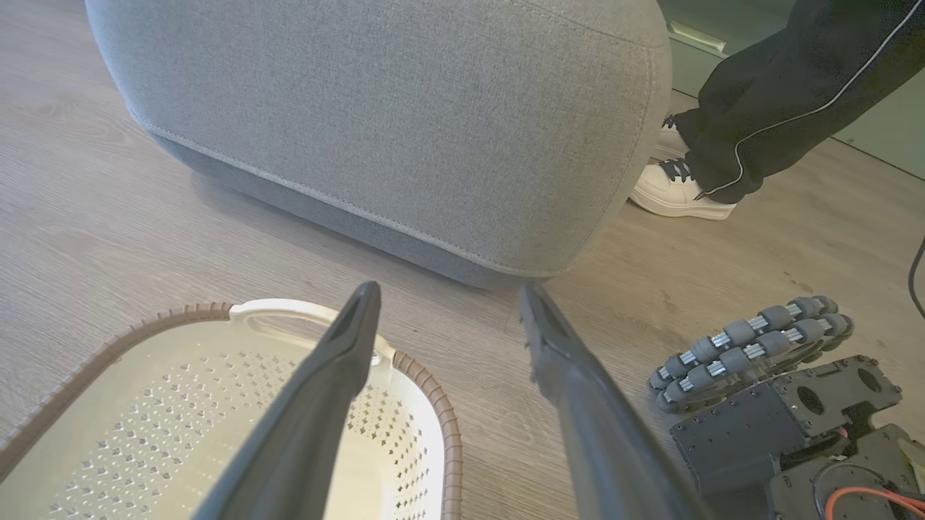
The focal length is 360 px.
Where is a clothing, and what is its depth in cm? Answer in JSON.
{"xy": [785, 92], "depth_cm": 54.5}
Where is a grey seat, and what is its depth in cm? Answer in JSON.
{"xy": [438, 123], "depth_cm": 28.1}
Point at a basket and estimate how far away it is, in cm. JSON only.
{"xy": [120, 452], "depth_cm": 22.1}
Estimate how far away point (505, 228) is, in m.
0.33
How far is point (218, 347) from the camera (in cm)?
24.9
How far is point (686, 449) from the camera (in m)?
0.36
